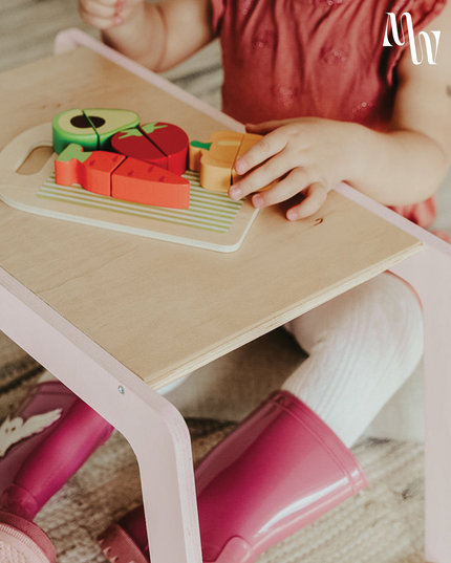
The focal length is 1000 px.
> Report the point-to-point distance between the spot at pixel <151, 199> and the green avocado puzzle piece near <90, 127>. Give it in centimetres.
~9.5 cm
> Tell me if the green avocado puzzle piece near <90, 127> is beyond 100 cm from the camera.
Nope
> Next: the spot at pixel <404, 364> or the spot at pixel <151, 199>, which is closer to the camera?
The spot at pixel <151, 199>
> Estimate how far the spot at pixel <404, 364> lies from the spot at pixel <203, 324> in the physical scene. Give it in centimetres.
~32.5 cm
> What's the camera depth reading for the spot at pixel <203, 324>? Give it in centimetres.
~66.7 cm
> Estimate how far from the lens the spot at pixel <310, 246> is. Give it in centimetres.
~74.0 cm
